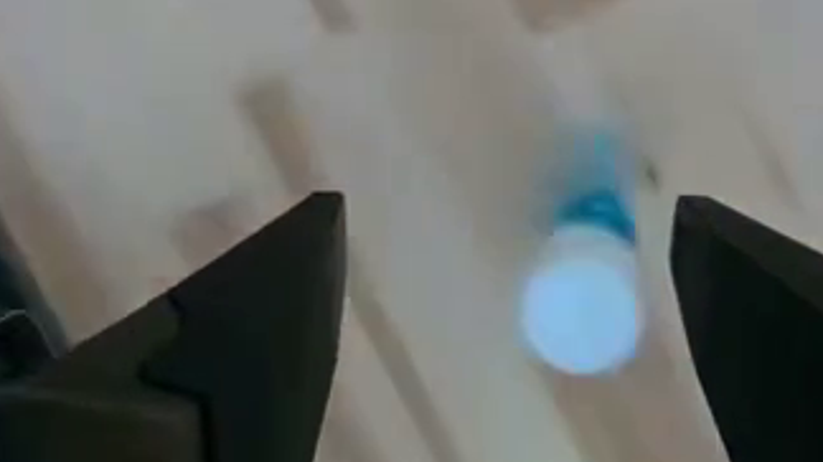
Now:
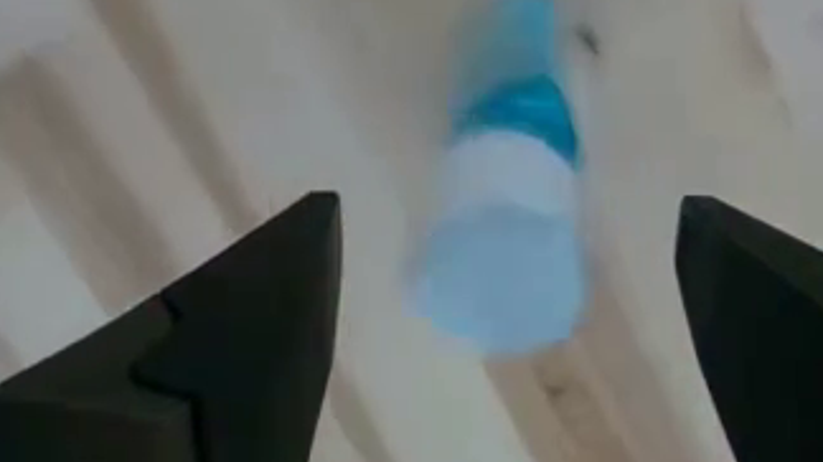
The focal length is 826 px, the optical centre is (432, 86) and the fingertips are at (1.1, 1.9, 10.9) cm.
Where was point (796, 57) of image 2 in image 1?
[813, 177]
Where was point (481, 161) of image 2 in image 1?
[563, 248]
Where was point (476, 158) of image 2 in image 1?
[559, 247]
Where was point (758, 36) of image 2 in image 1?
[782, 163]
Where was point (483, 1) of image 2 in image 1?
[565, 146]
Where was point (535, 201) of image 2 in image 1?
[603, 266]
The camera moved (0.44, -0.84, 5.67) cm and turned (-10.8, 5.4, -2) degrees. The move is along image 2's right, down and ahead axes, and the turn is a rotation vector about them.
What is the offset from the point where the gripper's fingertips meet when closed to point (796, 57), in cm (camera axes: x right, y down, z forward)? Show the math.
Match in image 1: (813, 177)
Lens distortion: small
Corrected for the turn = (813, 177) rotated by (10.8, -5.4, 2) degrees = (720, 32)
Disparity in x = 720 - 796 = -76 px
Pixels from centre = 720 - 432 = 288 px
Depth = (focal length × move right - pixels from centre × move ahead) / disparity = (826 × 0.44 - 288 × 5.67) / (-76) = (363.44 - 1632.96) / (-76) = -1269.52 / (-76) = 16.7 cm
Right of the camera = (x - centre x) × depth / focal length = (796 - 432) × 16.7 / 826 = 7.4 cm
Down from the camera = (y - centre y) × depth / focal length = (57 - 86) × 16.7 / 826 = -0.6 cm
Offset = (right, down, depth) - fingertips = (7.4, -0.6, 16.7) - (1.1, 1.9, 10.9) = (6.3, -2.5, 5.8) cm
Between the fingers? no
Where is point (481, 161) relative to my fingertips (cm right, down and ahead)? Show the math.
Match in image 1: (563, 248)
Lens distortion: small
Corrected for the turn = (563, 248) rotated by (10.8, -5.4, 2) degrees = (479, 92)
Disparity in y = 92 - 161 = -69 px
Pixels from centre = 92 - 86 = 6 px
Depth = (focal length × move down - pixels from centre × move ahead) / disparity = (826 × (-0.84) - 6 × 5.67) / (-69) = (-693.84 - 34.02) / (-69) = -727.86 / (-69) = 10.5 cm
Right of the camera = (x - centre x) × depth / focal length = (481 - 432) × 10.5 / 826 = 0.6 cm
Down from the camera = (y - centre y) × depth / focal length = (161 - 86) × 10.5 / 826 = 1.0 cm
Offset = (right, down, depth) - fingertips = (0.6, 1.0, 10.5) - (1.1, 1.9, 10.9) = (-0.5, -0.9, -0.4) cm
Between the fingers? yes
